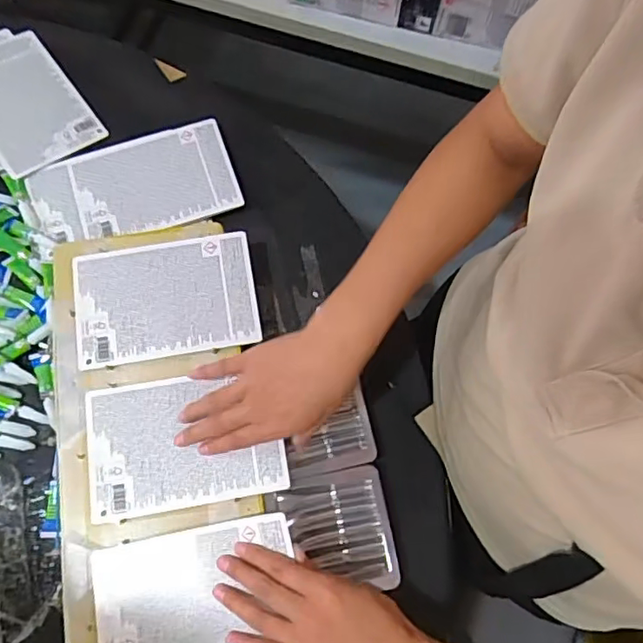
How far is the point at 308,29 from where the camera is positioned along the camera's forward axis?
70.5 centimetres

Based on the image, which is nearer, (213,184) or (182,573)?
(182,573)

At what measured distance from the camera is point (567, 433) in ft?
0.974

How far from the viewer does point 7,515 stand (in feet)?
1.690

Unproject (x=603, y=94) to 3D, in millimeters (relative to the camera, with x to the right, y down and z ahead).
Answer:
(130, -104, 261)

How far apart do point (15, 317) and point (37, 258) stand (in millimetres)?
67

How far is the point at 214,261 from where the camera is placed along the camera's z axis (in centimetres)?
55.6

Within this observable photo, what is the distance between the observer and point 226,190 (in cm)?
61.0

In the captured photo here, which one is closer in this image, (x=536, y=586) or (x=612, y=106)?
(x=612, y=106)

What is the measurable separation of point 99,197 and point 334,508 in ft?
1.318

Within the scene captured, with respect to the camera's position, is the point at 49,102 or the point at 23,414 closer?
the point at 23,414

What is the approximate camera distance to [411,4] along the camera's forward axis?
664 millimetres

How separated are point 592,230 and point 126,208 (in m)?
0.475

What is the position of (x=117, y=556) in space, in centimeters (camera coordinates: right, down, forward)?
(-16.9, 19.4, 47.0)

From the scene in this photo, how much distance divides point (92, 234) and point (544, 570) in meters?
0.528

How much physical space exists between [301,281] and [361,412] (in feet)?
0.510

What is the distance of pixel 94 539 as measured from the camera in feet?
1.557

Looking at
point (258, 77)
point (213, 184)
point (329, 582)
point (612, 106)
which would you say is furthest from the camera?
point (258, 77)

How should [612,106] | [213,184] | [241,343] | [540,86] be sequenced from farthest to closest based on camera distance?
1. [213,184]
2. [241,343]
3. [540,86]
4. [612,106]

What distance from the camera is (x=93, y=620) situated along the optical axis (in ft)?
1.499

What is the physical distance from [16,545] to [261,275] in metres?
0.338

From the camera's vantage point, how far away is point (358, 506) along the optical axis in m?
0.513

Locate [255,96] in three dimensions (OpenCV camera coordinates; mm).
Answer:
(-184, -625, 1576)
